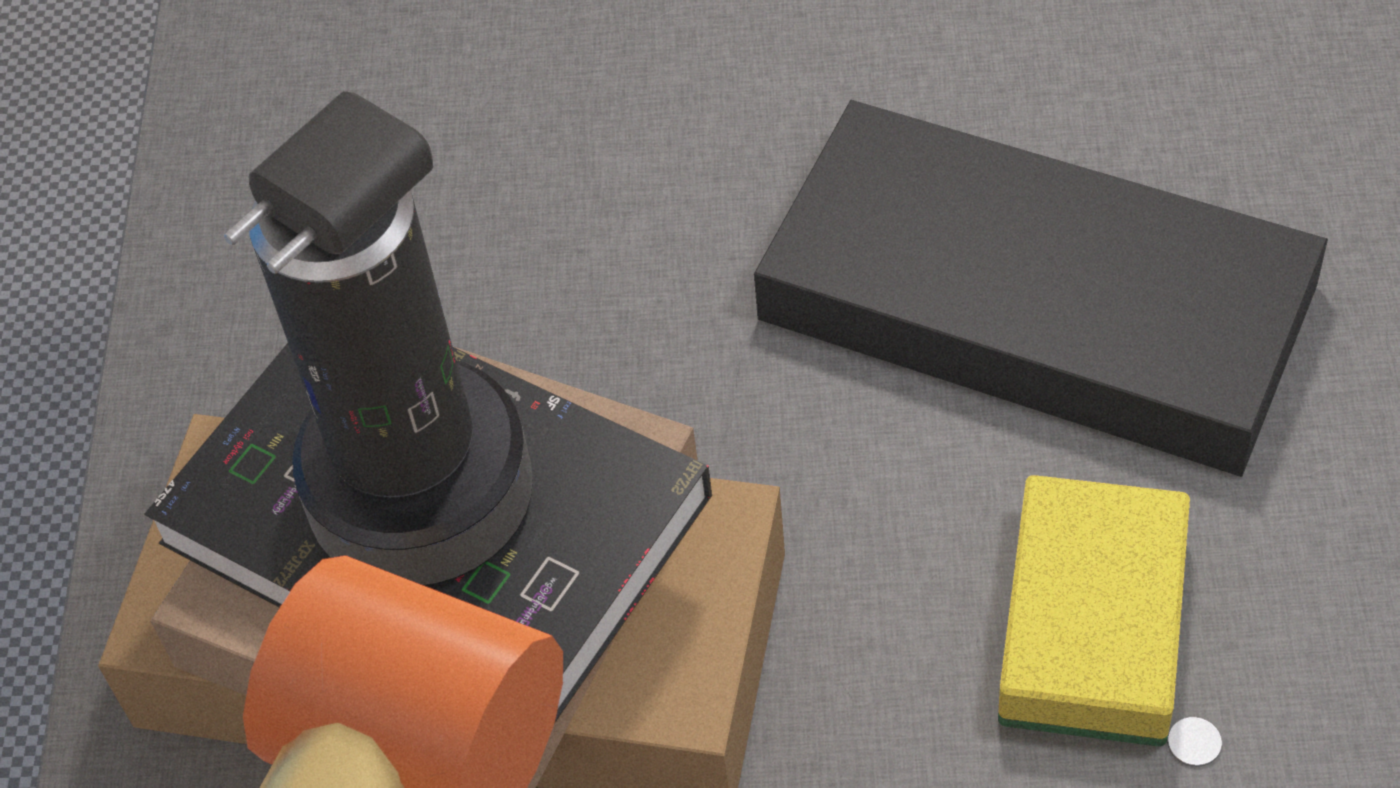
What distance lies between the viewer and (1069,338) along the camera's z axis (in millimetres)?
1005

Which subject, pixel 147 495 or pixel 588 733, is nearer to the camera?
pixel 588 733

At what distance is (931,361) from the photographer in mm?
1031

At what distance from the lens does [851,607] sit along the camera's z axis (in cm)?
97.7

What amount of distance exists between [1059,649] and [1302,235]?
0.232 metres

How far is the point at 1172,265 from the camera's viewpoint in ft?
3.356

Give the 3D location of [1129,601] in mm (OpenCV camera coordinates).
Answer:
(170, 82, 935)

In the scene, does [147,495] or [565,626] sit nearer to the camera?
[565,626]

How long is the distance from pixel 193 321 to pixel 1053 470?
39.8cm

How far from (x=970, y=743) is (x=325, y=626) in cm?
43.7

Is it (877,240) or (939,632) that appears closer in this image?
(939,632)

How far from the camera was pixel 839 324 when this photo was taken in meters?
1.040

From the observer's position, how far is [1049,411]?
40.25 inches

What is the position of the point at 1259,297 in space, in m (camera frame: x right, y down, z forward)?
(0.239, -0.041, 1.010)

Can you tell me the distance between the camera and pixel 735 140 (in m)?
1.129

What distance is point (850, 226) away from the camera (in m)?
1.048

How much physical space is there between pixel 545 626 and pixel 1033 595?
20.8 cm
